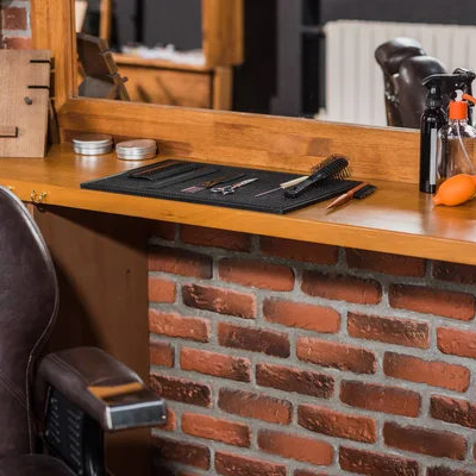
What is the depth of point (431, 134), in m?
2.535
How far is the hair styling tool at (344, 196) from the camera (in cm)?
252.1
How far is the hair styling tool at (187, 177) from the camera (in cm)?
273.5
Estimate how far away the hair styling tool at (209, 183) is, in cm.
267.0
